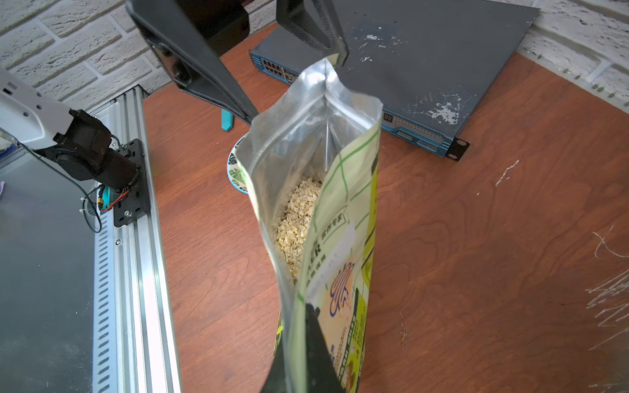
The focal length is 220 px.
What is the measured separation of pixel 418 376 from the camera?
24.6cm

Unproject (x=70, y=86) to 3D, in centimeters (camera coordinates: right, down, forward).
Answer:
(-58.9, -25.0, 55.4)

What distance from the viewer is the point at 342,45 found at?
15.7 cm

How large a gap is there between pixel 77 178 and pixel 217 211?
0.26 m

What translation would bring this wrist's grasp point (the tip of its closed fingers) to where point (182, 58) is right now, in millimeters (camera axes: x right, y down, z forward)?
(-68, -120, 26)

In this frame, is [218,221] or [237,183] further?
[218,221]

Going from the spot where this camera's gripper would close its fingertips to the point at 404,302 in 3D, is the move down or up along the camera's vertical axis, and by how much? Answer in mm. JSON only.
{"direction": "down", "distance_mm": 78}

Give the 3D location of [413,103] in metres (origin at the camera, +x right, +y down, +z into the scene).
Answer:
(0.170, -0.129, 0.343)

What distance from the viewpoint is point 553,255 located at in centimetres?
26.3

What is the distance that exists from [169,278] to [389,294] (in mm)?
340

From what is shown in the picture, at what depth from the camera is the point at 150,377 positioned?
30.8cm

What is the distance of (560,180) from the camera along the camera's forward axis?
0.967ft

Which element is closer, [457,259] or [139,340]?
[457,259]

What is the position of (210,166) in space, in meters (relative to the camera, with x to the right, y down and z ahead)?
(-0.187, -0.049, 0.443)

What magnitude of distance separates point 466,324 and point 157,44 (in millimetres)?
373

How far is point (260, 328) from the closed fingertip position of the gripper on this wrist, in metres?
0.25

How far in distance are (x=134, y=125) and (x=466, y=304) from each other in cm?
74.1

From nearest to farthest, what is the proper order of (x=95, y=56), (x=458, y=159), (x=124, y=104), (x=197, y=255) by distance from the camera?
(x=458, y=159) < (x=197, y=255) < (x=95, y=56) < (x=124, y=104)

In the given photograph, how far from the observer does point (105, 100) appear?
610 mm

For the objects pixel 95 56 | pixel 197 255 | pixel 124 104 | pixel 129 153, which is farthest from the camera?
pixel 124 104

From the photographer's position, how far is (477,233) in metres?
0.29

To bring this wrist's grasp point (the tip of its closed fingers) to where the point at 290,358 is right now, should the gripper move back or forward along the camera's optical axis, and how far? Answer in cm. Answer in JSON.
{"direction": "back", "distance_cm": 3.9}

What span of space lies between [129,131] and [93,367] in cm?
46.1

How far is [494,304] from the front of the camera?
0.26 metres

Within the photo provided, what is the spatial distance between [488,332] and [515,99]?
13.27 inches

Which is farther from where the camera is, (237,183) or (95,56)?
(95,56)

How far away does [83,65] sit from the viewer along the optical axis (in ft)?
1.76
